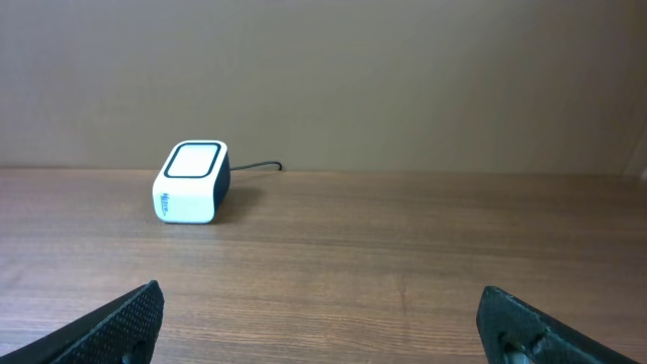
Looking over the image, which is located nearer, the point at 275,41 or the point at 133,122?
the point at 275,41

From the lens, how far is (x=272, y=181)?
1.991 ft

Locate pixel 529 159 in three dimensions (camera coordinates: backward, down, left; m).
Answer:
(-0.604, -0.040, -0.387)

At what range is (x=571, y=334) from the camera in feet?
0.214

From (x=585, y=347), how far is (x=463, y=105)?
56.9 cm

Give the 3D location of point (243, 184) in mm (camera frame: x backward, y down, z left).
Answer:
(-596, 7, 140)

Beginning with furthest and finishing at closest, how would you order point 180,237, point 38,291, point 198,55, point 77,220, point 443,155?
1. point 443,155
2. point 198,55
3. point 77,220
4. point 180,237
5. point 38,291

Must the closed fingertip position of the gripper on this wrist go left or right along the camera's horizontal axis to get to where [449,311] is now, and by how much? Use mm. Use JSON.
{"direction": "right", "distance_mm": 129}

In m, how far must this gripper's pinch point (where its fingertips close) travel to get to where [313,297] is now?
0.267

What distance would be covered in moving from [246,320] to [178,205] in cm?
22.0

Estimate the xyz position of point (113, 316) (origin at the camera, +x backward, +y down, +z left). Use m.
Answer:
(-0.073, 0.031, 0.047)

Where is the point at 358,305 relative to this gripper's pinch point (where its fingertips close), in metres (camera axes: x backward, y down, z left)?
(-0.241, 0.093, -0.039)

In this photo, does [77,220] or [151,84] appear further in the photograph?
[151,84]

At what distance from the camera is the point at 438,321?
12.42 inches

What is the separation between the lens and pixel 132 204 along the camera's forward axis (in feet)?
1.762

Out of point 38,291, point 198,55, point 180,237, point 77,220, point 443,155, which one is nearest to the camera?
point 38,291

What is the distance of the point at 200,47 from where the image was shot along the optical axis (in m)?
0.556

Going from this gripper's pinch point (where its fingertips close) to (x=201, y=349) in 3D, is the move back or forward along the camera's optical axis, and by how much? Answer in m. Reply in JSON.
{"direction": "forward", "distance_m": 0.197}

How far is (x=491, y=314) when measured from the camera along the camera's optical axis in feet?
0.286

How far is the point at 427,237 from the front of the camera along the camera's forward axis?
0.440 meters

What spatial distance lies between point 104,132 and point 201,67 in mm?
252

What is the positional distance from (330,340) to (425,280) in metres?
0.132

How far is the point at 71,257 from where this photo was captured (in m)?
0.415

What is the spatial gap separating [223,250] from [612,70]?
66.2cm

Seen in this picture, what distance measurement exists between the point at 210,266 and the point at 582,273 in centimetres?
43.4

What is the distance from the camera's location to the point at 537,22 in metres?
0.503
